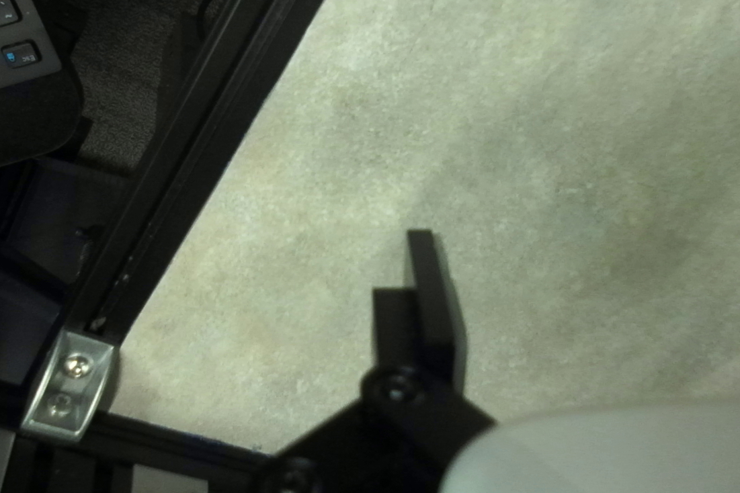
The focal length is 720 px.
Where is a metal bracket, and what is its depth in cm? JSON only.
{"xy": [67, 389], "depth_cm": 23.9}
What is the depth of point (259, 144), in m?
0.211
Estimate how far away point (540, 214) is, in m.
0.245
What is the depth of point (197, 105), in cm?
20.4
